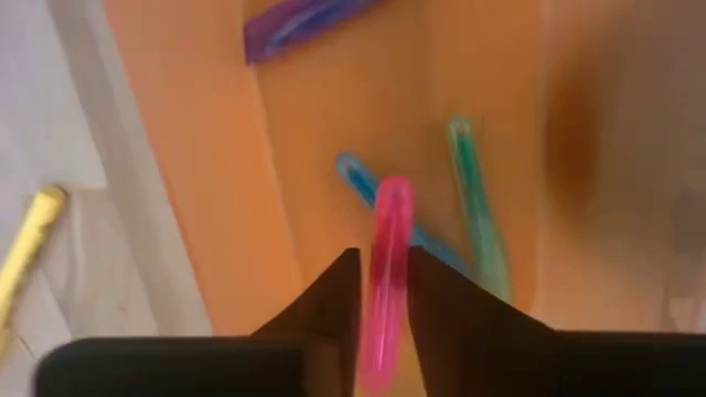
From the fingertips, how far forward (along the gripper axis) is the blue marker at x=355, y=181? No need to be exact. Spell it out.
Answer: two inches
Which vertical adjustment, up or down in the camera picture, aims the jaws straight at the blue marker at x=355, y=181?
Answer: up
